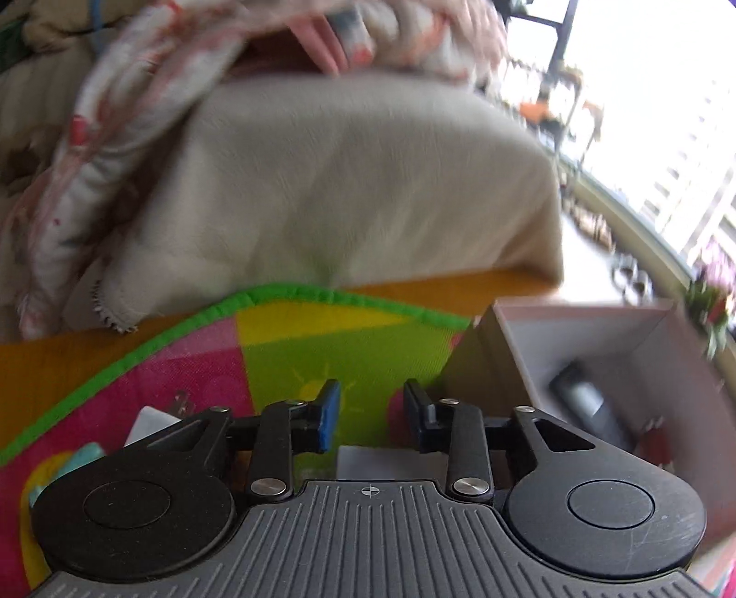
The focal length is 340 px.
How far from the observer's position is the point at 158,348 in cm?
17.7

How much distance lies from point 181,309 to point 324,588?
0.191 m

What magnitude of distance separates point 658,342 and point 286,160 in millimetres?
303

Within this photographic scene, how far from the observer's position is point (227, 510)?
0.167 ft

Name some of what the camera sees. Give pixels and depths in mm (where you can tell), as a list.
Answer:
- white block (150, 426)
- beige-covered sofa (322, 184): 183 mm

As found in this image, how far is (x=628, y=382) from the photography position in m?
0.215

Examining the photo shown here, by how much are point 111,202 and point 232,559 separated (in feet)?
0.761

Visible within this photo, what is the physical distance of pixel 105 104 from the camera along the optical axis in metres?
0.157

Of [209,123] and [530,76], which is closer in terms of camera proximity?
[209,123]

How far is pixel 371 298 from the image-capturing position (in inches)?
9.49

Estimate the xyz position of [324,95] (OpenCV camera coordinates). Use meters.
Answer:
(-0.024, -0.114, 0.163)

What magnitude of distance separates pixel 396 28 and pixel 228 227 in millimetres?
165

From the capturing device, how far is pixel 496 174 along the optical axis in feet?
0.700

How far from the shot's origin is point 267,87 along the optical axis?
159mm

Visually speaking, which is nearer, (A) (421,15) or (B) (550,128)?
(A) (421,15)

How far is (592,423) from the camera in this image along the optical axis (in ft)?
0.615

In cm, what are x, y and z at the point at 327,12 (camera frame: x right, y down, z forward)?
(-2.3, -16.4, 14.1)

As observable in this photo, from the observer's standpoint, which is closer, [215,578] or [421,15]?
[215,578]
